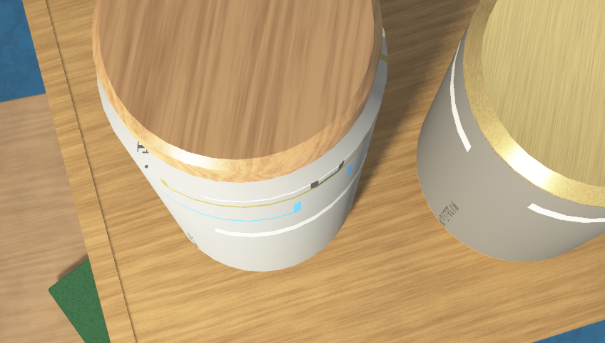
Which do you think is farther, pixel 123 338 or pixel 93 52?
pixel 123 338

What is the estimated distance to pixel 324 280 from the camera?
34.3cm

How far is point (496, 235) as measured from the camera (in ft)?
1.008

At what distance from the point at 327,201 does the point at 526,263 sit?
4.76 inches

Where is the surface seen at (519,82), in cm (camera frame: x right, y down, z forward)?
(5.6, -2.3, 24.5)

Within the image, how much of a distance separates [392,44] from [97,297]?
647 mm

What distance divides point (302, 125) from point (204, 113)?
2.1cm

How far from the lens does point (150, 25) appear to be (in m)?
0.204

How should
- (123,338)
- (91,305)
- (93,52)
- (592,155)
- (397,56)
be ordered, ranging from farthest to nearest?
(91,305) → (397,56) → (123,338) → (592,155) → (93,52)

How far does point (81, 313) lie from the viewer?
937 millimetres

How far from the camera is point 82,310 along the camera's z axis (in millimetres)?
938

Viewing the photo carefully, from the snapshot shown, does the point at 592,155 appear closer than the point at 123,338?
Yes

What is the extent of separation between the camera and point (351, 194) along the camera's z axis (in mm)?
291

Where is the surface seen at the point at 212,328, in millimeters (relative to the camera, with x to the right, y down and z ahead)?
(-32, 56, 339)

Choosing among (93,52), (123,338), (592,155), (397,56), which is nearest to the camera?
(93,52)

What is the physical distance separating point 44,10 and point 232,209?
0.580ft

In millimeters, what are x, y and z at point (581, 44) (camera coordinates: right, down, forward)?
(72, -33, 247)

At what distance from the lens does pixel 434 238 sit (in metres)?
0.347

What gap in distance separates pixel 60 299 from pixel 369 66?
0.794 m

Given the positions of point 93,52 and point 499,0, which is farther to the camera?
point 499,0

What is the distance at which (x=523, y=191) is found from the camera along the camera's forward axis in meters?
0.253

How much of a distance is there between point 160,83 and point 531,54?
0.330 ft

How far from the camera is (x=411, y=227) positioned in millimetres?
348
